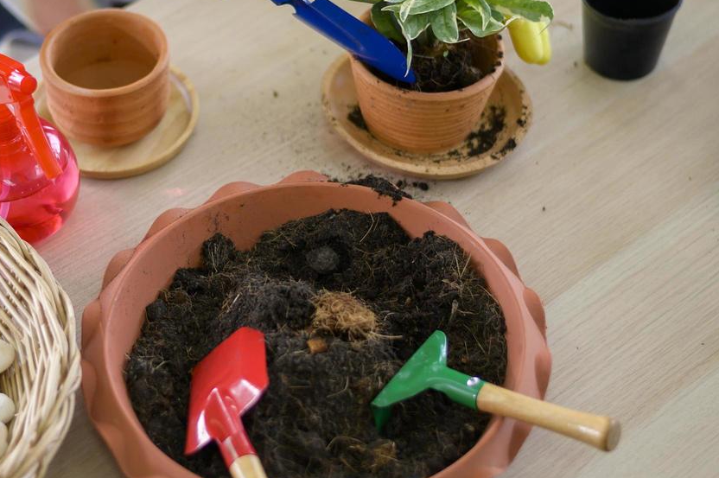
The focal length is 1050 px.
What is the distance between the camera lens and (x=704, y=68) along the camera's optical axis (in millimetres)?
1148

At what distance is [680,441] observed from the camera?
868mm

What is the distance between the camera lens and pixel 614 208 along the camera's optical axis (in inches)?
40.4

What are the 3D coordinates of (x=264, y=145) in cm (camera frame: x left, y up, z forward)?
(10, 9, 106)

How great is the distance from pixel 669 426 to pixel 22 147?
23.7 inches

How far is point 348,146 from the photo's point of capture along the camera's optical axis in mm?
1065

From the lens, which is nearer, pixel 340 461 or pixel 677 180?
pixel 340 461

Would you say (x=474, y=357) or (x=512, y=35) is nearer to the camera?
(x=474, y=357)

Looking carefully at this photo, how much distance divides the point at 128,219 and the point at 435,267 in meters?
0.31

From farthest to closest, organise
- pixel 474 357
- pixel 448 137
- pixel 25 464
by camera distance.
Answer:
1. pixel 448 137
2. pixel 474 357
3. pixel 25 464

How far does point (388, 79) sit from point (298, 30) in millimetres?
199

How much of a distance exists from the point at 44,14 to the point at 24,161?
0.53m

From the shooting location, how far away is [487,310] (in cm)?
87

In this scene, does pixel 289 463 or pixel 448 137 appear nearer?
pixel 289 463

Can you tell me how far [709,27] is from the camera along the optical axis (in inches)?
46.7

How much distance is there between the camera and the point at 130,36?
103 centimetres

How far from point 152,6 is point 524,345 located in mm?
597

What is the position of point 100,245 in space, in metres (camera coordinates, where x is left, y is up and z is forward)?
(0.24, -0.01, 0.97)

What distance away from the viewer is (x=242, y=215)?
937 millimetres

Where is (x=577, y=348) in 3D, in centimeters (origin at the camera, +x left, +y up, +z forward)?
(-19, -9, 92)

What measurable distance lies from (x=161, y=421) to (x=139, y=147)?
0.34 m

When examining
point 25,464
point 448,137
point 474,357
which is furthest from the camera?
point 448,137

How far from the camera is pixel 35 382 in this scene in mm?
750
